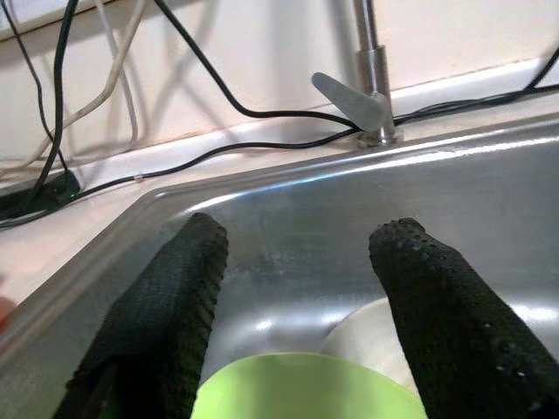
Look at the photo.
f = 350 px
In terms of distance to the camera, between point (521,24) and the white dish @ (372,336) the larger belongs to point (521,24).
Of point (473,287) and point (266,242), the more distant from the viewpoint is point (266,242).
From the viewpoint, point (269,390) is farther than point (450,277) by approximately 21.4 cm.
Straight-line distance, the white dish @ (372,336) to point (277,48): 30.8 cm.
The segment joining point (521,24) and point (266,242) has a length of 32.7 cm.
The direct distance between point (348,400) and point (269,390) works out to 6.8 cm.
